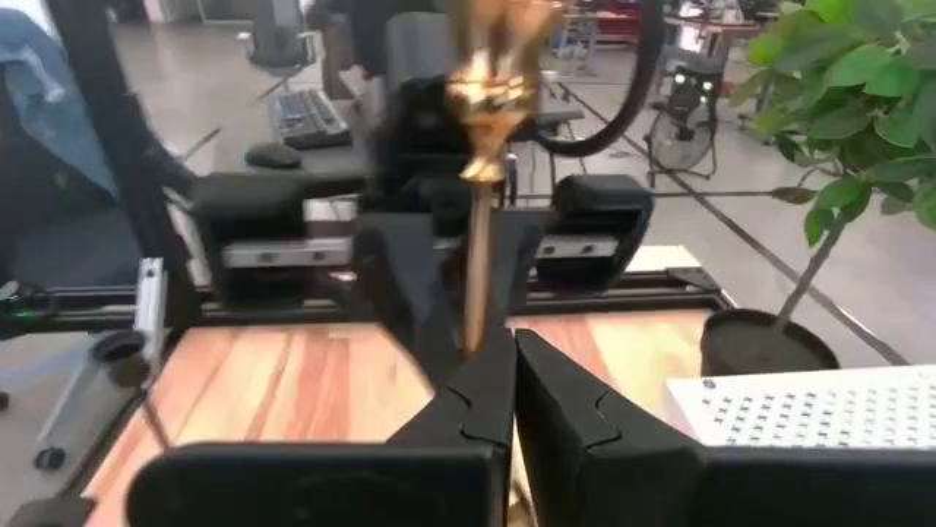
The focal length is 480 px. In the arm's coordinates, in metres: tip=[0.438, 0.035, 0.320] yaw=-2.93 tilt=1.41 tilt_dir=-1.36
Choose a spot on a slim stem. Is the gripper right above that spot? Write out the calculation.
Slim stem: pixel (837, 229)
Going straight down, the gripper lands: below the picture
Offset right in the picture ~ 0.267 m
Offset up in the picture ~ 0.238 m
Picture right, in the arm's axes = (cos(yaw), sin(yaw)) = (cos(-2.93), sin(-2.93)) = (-0.978, -0.210)
Picture up, in the arm's axes = (-sin(yaw), cos(yaw)) = (0.210, -0.978)
Move = offset right * picture right + offset up * picture up = 0.267 * (-0.978, -0.210) + 0.238 * (0.210, -0.978) = (-0.211, -0.289) m
New position = tip + move = (0.438, 0.035) + (-0.211, -0.289) = (0.227, -0.254) m
Distance to move = sqrt((-0.211)**2 + (-0.289)**2) = 0.358 m
Lined up (within 0.02 m)? 0.358 >= 0.02, so no
